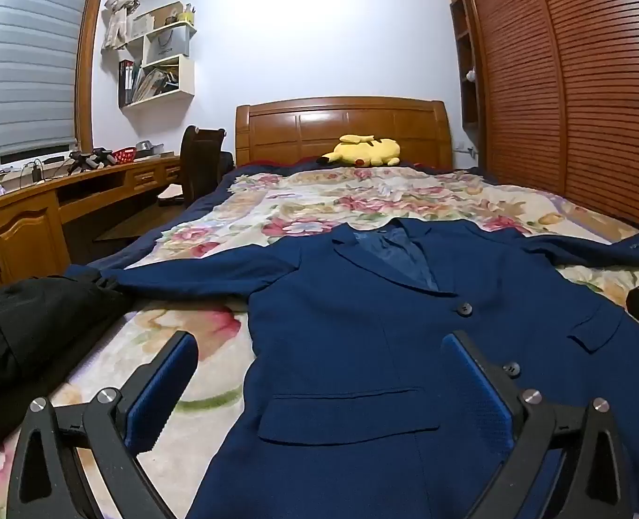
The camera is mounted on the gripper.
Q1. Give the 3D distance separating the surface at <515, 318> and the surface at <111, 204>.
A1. Straight-line distance, the surface at <515, 318> to the surface at <111, 204>: 1.629 meters.

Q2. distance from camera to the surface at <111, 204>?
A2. From where the picture was taken, the surface at <111, 204> is about 1.196 meters away.

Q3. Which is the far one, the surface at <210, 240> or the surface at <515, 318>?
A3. Of the surface at <210, 240> and the surface at <515, 318>, the one with the larger depth is the surface at <210, 240>.

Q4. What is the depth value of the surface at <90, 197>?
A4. The camera is separated from the surface at <90, 197> by 0.968 meters.

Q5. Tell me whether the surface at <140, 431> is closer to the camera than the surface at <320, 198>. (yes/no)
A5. yes

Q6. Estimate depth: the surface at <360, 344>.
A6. Looking through the camera, the surface at <360, 344> is about 0.271 meters away.

